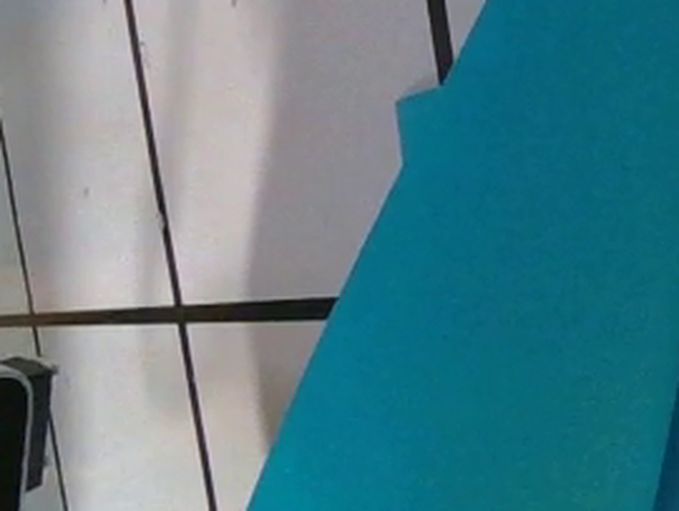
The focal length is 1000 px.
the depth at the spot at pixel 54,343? 295 millimetres
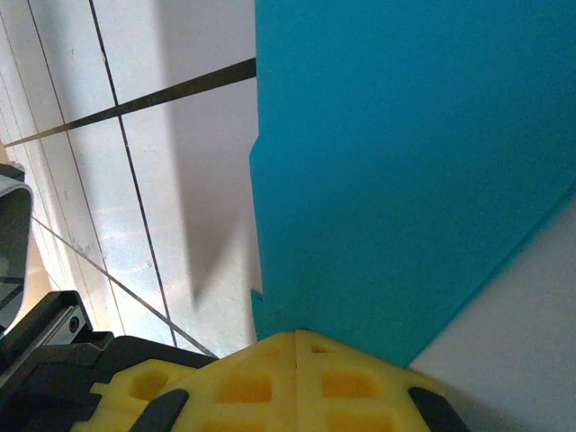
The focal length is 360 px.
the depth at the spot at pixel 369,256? 68 millimetres
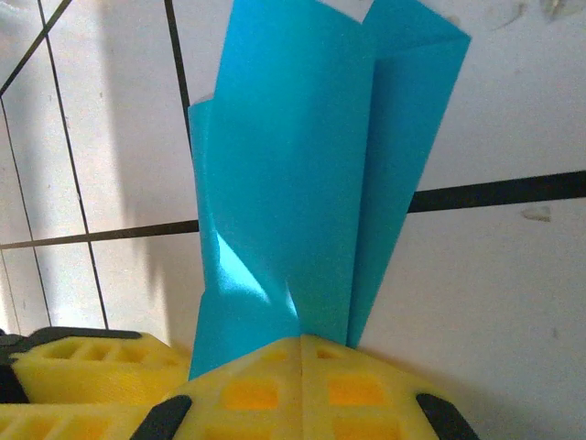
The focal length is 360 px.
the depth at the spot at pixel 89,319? 198 millimetres
